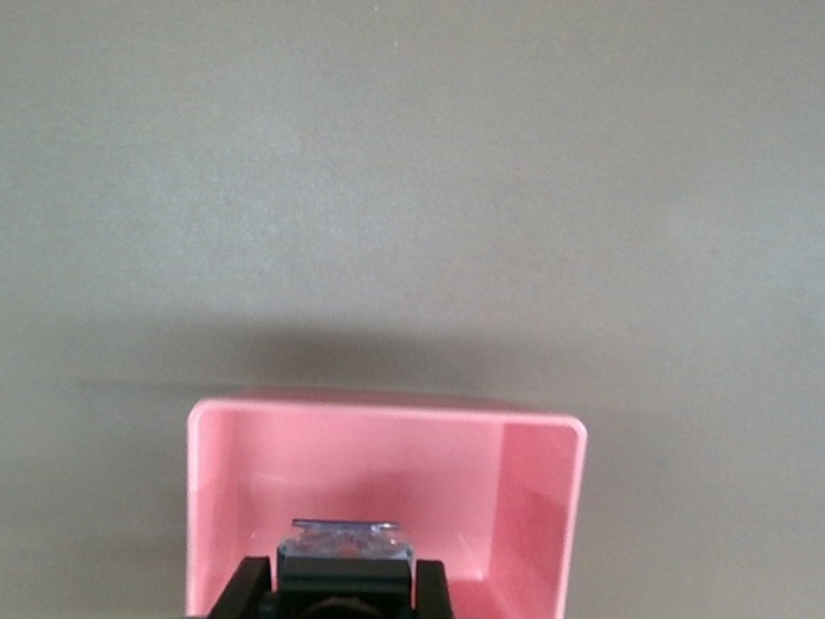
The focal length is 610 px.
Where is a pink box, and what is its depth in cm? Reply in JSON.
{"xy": [479, 479], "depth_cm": 29.6}
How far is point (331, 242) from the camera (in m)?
0.274
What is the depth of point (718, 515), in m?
0.320
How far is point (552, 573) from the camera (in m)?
0.244
